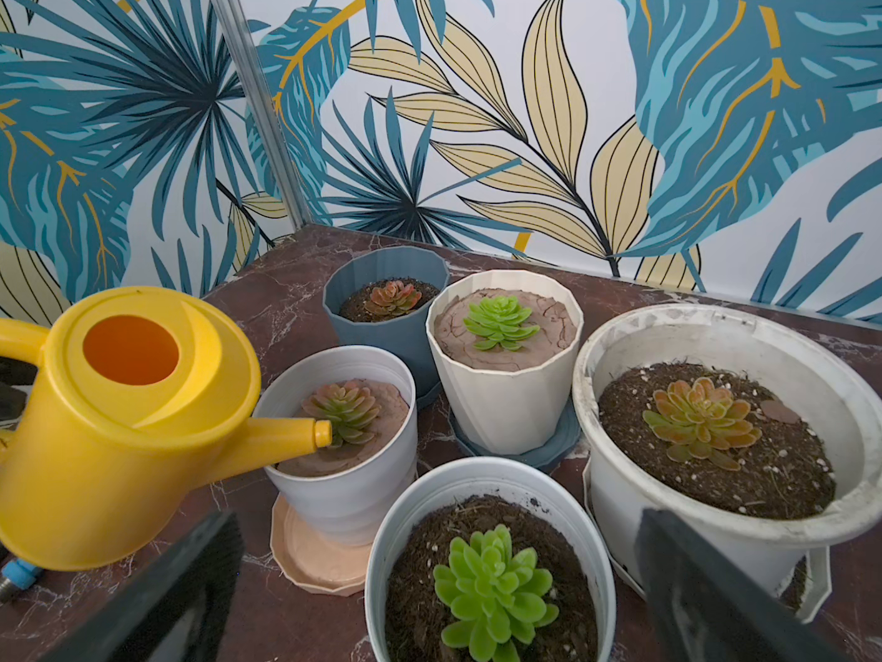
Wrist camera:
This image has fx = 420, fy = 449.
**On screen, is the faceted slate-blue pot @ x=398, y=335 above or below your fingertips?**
above

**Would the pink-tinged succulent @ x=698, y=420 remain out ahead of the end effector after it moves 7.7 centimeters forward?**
yes

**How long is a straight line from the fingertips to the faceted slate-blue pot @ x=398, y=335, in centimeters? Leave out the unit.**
31

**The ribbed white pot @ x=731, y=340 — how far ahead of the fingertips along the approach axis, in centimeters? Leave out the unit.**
20

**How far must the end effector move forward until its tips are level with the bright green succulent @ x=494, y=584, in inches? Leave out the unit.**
3

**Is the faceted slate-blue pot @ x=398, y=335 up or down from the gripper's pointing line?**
down

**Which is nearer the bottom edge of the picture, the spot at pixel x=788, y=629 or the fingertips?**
the spot at pixel x=788, y=629

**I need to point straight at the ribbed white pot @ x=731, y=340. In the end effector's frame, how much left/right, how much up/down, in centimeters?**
22 to the right, then 8 down

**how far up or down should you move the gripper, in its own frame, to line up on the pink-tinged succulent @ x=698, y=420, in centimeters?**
10 down

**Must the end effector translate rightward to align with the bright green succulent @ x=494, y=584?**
yes

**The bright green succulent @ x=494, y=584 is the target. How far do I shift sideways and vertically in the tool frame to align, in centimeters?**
3 to the right, then 13 down

